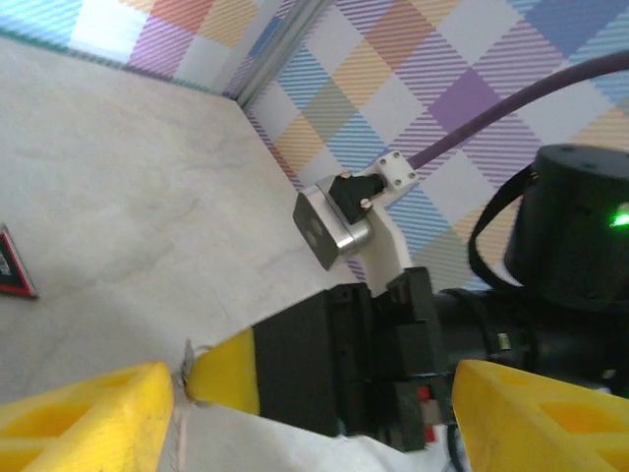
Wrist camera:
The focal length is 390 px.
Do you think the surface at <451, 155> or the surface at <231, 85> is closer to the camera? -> the surface at <451, 155>
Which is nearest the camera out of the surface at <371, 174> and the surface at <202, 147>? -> the surface at <371, 174>
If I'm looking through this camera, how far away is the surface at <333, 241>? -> 19.6 cm
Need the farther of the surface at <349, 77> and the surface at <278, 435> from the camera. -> the surface at <349, 77>
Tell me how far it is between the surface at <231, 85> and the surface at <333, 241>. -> 67.6 cm
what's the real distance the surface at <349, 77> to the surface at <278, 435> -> 59.0 cm
